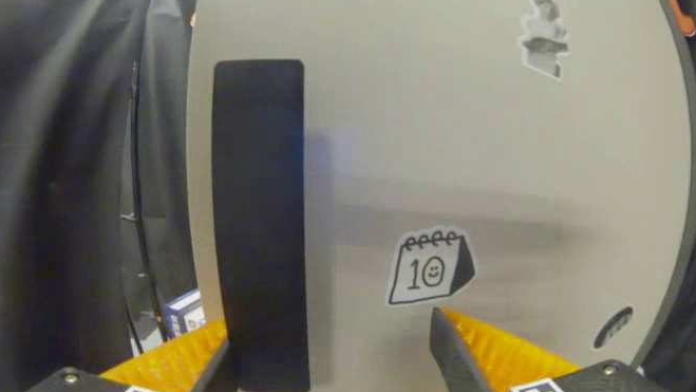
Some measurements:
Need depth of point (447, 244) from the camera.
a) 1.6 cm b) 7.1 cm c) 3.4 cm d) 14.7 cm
d
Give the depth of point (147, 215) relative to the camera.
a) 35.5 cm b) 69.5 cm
b
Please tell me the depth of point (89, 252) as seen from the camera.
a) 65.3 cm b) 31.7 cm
a
